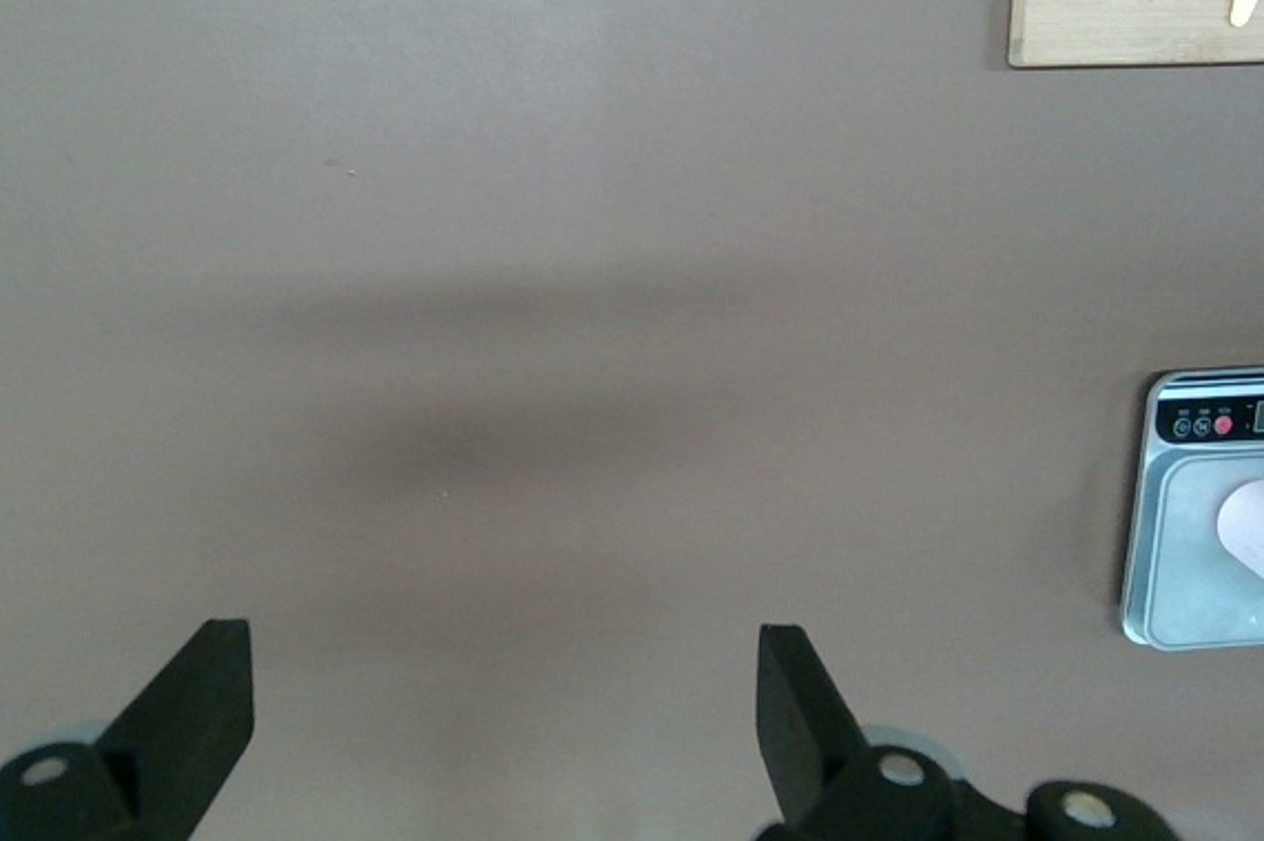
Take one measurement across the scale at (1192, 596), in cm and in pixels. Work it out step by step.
True span: about 19.6 cm
Edge pixels: (1193, 370), (1193, 647)
Apparent span = 647 - 370 = 277 px
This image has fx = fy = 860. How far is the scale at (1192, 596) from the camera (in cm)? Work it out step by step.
Distance from the camera = focal length * true span / apparent span = 860 * 19.6 / 277 = 60.9 cm
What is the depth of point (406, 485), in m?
0.56
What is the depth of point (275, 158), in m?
0.51
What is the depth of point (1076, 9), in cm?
52.2
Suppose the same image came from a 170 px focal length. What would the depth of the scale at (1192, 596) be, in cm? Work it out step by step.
Distance from the camera = focal length * true span / apparent span = 170 * 19.6 / 277 = 12.0 cm
